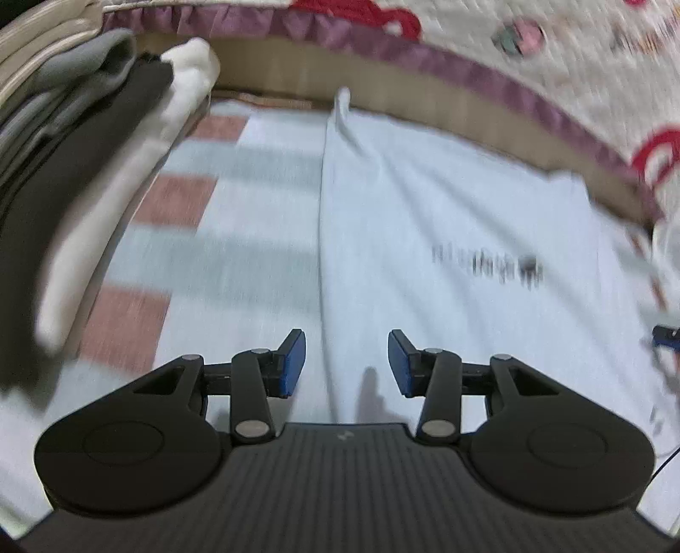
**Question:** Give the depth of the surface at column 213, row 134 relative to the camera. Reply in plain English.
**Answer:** That's 13.0 inches.

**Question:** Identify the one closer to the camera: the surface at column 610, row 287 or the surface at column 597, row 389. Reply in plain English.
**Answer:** The surface at column 597, row 389 is the nearer one.

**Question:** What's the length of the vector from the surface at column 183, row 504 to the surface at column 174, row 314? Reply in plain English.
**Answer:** Roughly 7.6 inches.

